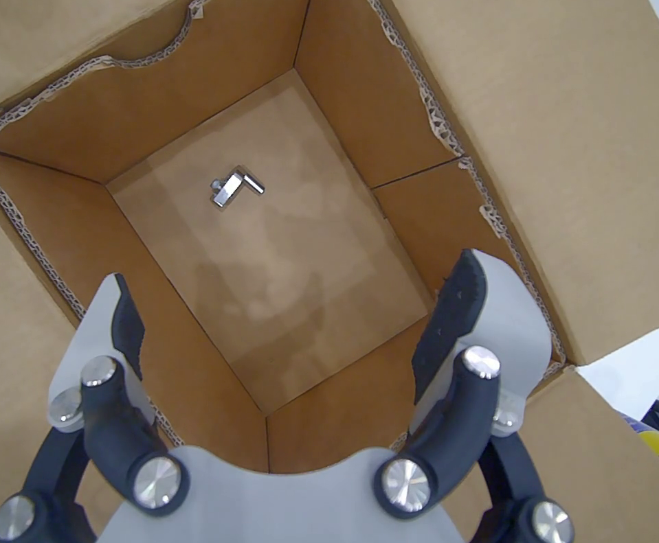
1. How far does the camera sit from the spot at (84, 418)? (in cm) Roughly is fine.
6 cm
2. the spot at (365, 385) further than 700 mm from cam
no
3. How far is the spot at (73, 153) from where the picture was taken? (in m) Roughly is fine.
0.21 m
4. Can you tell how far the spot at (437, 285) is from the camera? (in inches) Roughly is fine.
13 in
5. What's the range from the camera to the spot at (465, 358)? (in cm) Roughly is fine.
8 cm
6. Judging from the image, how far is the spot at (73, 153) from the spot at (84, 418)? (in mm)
224 mm
